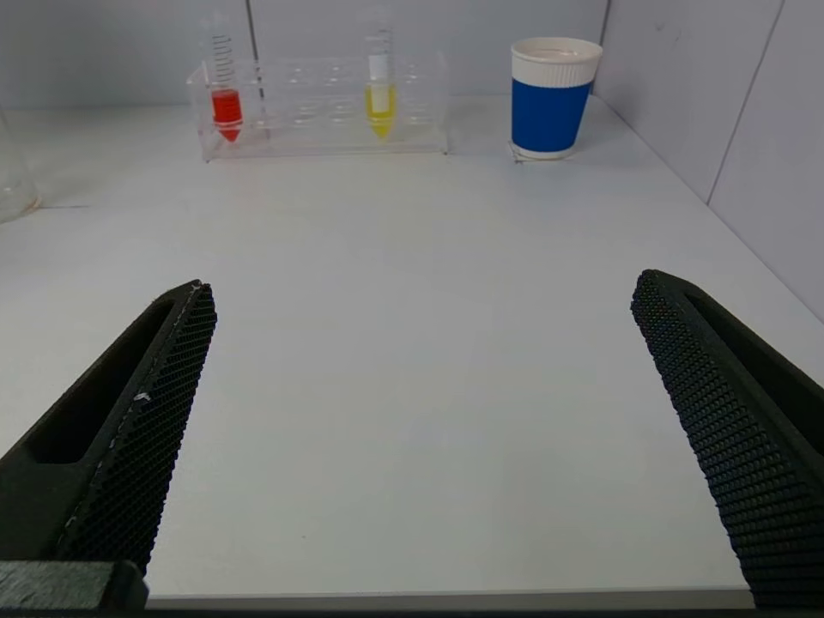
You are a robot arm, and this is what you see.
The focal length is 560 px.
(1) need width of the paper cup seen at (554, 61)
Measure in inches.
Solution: Roughly 2.5 in.
